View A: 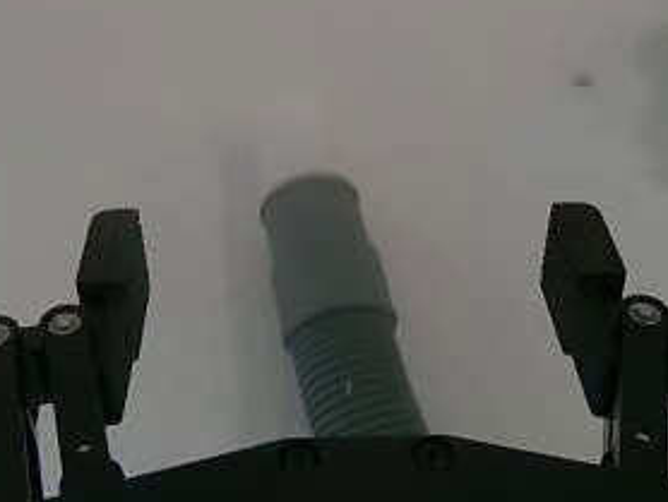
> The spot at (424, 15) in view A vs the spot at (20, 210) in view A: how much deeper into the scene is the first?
about 5.0 cm
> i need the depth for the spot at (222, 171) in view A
about 23.4 cm
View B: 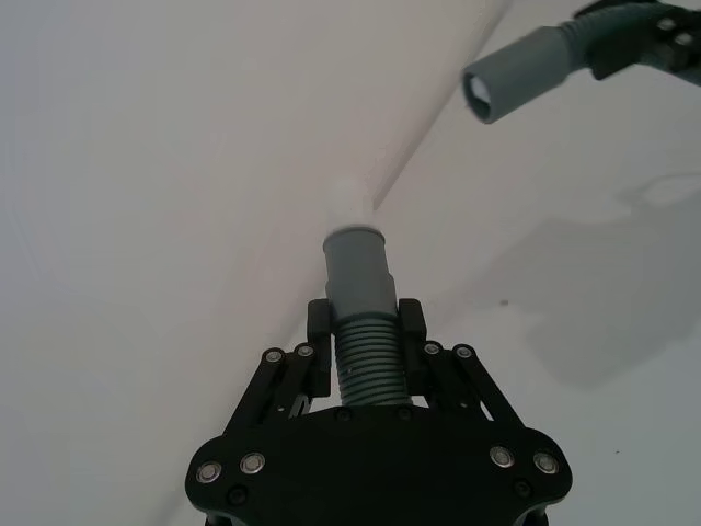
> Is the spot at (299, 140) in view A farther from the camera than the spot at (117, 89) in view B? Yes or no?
no
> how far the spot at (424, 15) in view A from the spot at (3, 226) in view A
about 13.2 cm
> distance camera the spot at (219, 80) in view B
about 34.1 cm
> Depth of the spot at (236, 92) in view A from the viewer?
about 24.9 cm
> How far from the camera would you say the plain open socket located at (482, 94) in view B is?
about 17.4 cm
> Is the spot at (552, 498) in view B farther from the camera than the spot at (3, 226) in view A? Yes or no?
no
